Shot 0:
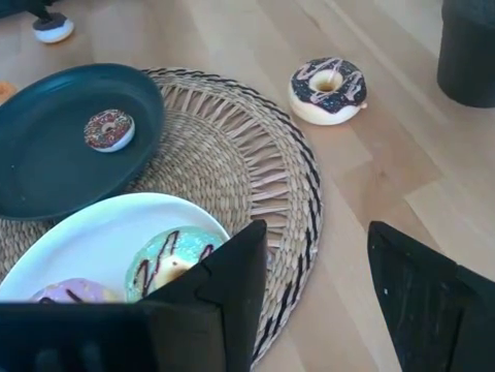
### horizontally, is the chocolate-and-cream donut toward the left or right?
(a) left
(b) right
(b) right

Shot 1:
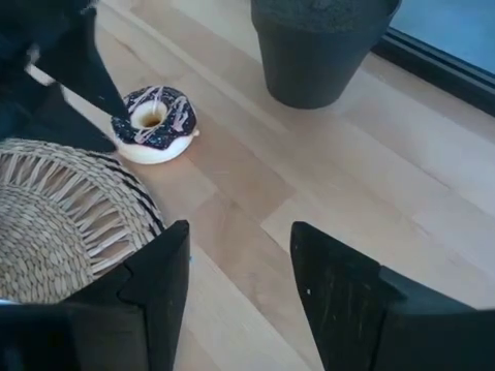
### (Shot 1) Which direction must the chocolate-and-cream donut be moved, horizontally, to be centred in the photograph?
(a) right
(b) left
(a) right

